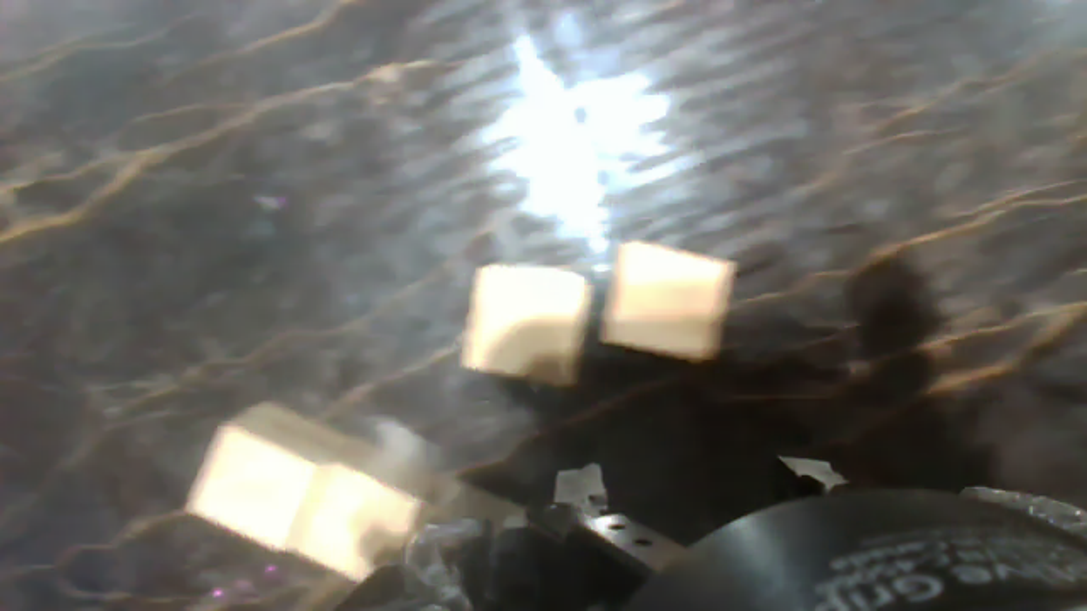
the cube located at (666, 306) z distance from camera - 236 millimetres
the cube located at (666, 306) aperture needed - 35 millimetres
